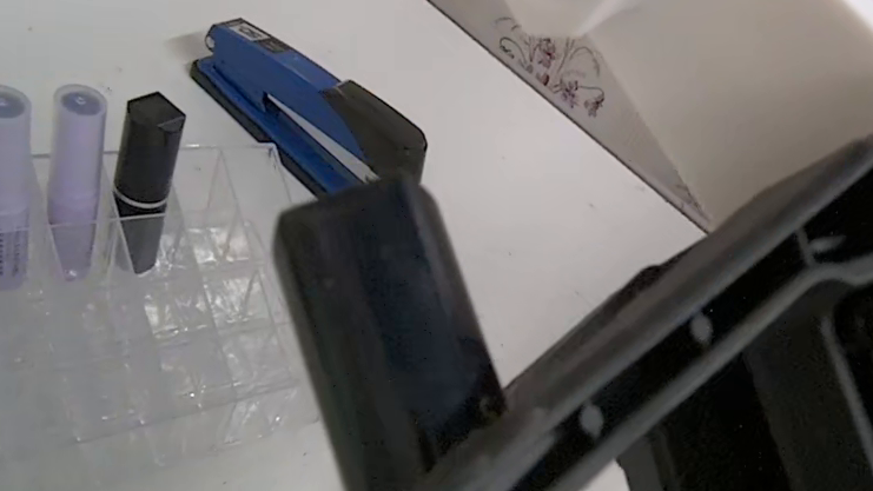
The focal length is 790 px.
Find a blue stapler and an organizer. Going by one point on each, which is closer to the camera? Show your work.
Blue stapler: at (345, 140), depth ≈ 43.9 cm
Organizer: at (101, 351), depth ≈ 33.8 cm
Compare the depths: 33.8 < 43.9
Closer to the camera: organizer
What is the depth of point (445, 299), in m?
0.089
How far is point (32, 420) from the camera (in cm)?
30.9
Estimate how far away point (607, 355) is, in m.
0.081
